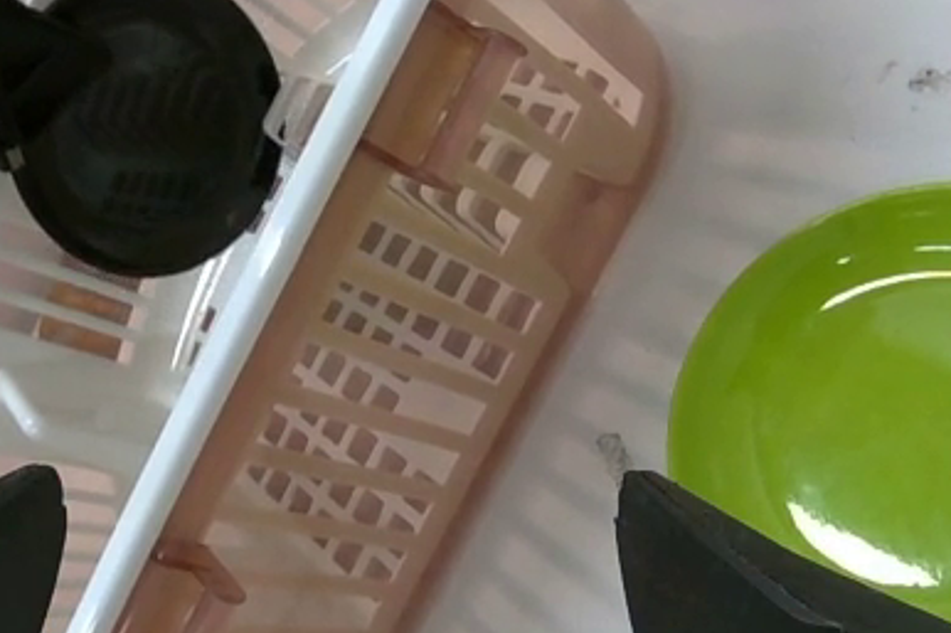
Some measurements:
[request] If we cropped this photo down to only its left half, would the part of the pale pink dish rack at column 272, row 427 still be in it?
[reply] yes
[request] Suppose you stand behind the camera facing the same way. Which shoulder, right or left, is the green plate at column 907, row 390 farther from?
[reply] left
